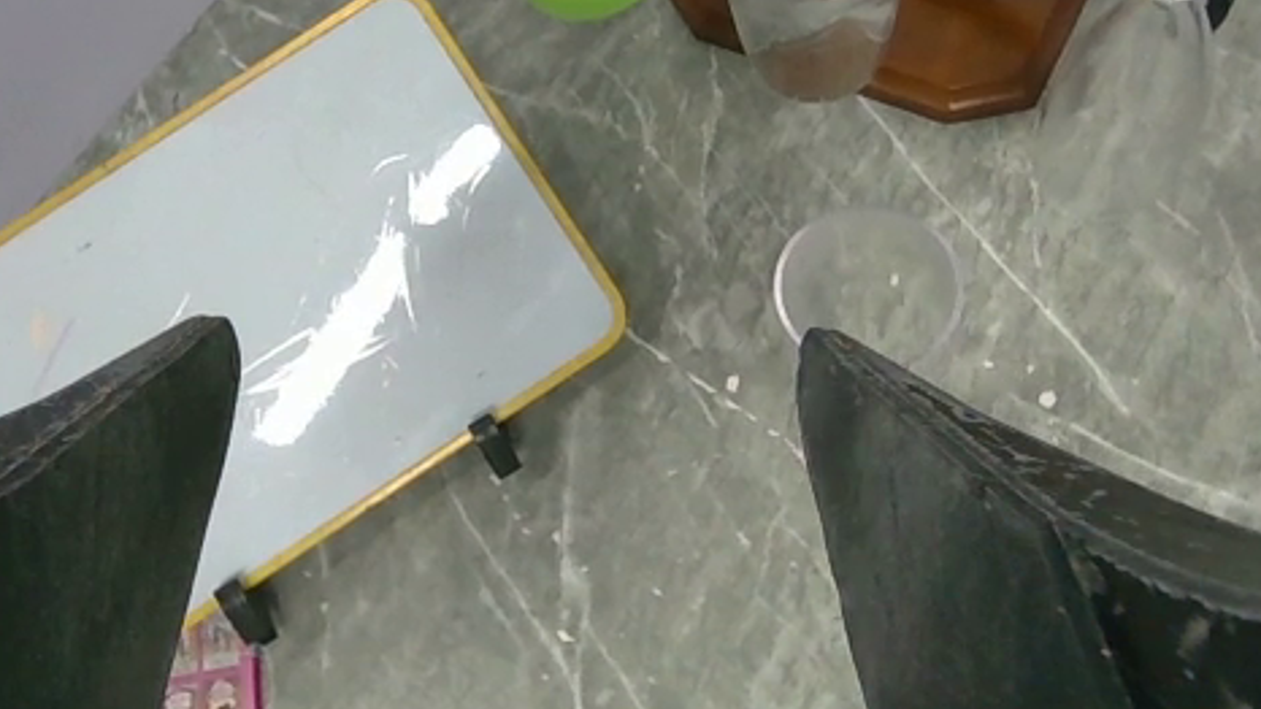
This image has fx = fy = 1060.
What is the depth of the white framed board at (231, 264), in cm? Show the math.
Physical span ≈ 21.0 cm
Endpoints: (147, 139), (386, 497)
Apparent span = sqrt((386 - 147)^2 + (497 - 139)^2) = 430 px
Depth = focal length * physical span / apparent span = 1060 * 21.0 / 430 = 51.8 cm
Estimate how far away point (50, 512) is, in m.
0.093
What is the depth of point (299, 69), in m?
0.516
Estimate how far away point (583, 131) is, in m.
0.606
